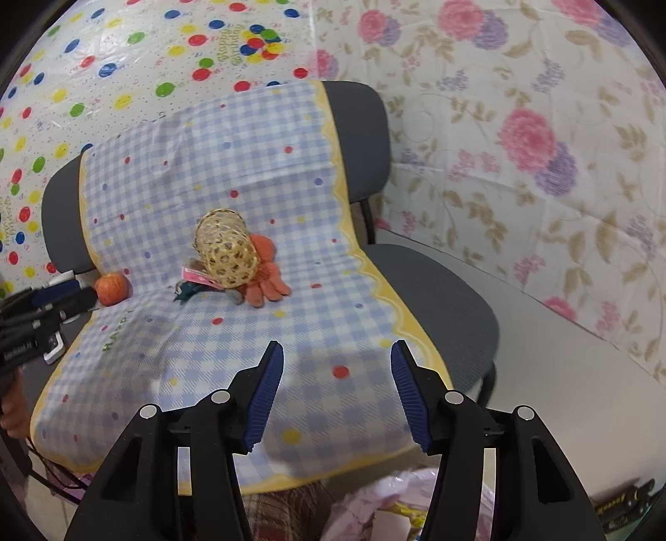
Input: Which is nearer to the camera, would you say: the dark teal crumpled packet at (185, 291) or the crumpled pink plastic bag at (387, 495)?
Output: the crumpled pink plastic bag
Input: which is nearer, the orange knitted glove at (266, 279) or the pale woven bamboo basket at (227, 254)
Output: the pale woven bamboo basket
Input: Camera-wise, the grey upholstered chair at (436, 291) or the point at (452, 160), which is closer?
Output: the grey upholstered chair at (436, 291)
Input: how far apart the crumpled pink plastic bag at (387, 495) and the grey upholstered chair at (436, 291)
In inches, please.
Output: 11.7 inches
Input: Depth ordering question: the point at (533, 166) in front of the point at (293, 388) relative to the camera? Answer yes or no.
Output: no
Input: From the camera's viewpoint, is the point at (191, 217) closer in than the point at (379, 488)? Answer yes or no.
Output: no
